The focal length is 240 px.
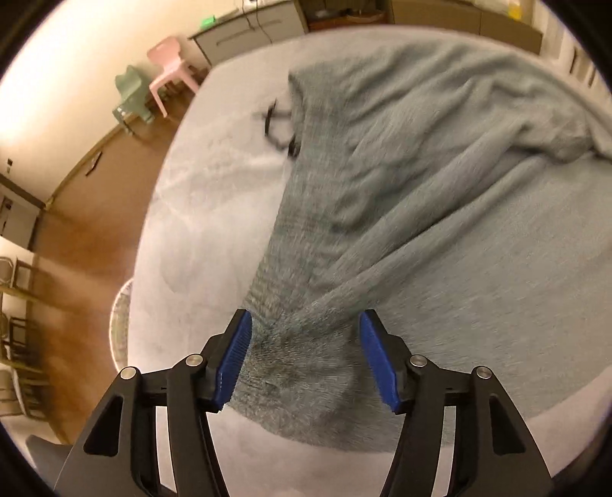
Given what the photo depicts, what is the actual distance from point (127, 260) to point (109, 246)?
29.8 centimetres

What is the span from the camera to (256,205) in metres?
0.24

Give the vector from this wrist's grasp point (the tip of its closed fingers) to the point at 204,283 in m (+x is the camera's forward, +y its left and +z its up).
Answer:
(0.095, 0.099, 0.006)

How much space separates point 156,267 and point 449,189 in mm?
311

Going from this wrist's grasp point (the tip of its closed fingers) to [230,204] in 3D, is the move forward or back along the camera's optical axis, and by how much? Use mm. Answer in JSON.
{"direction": "forward", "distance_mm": 118}

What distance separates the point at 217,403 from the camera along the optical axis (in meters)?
0.06

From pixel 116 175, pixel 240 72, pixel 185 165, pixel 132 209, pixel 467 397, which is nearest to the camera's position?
pixel 467 397

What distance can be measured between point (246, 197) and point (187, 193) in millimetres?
97

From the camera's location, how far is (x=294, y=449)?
0.493 feet

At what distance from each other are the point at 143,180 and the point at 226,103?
4.139 feet

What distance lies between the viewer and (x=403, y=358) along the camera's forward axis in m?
0.07

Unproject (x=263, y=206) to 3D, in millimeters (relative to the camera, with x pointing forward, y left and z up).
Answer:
(234, 40, 48)

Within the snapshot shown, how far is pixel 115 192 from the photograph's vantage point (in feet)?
4.32

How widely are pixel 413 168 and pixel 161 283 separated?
0.28 meters

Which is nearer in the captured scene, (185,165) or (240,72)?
(185,165)

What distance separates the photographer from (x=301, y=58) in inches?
12.76

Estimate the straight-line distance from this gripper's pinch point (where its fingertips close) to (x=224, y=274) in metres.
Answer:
0.12

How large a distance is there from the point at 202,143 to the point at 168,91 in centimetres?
178.0

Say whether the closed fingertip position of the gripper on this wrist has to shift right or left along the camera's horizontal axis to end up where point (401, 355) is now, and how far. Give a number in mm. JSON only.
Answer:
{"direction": "right", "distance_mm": 36}

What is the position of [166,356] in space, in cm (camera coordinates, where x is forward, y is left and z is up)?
(20.8, 14.6, -10.9)

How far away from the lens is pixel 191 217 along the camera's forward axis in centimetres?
26.1

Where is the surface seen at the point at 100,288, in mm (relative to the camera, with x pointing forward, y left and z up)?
(1097, 1292, -214)

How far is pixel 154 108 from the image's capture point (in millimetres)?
1359

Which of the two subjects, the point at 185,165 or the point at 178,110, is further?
the point at 178,110

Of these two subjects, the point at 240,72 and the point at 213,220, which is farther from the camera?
the point at 240,72

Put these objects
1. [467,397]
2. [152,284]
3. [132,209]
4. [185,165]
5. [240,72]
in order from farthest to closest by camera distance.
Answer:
[132,209] → [240,72] → [185,165] → [152,284] → [467,397]

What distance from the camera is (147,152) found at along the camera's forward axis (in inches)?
51.26
